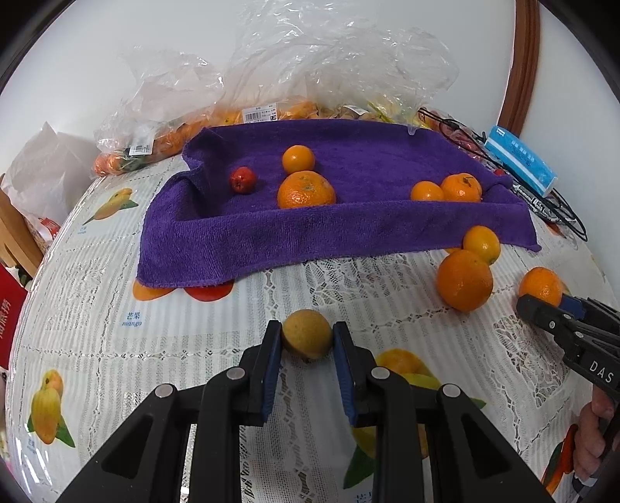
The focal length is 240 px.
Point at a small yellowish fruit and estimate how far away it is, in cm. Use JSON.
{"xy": [307, 339], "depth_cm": 10.6}
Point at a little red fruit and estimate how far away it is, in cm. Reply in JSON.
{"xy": [242, 180], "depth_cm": 19.0}
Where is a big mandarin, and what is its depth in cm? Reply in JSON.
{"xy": [306, 190], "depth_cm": 15.7}
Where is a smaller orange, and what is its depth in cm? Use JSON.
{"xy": [297, 159], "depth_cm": 20.7}
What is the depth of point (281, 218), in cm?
13.5
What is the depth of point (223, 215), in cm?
18.5
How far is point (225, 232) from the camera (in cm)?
13.0
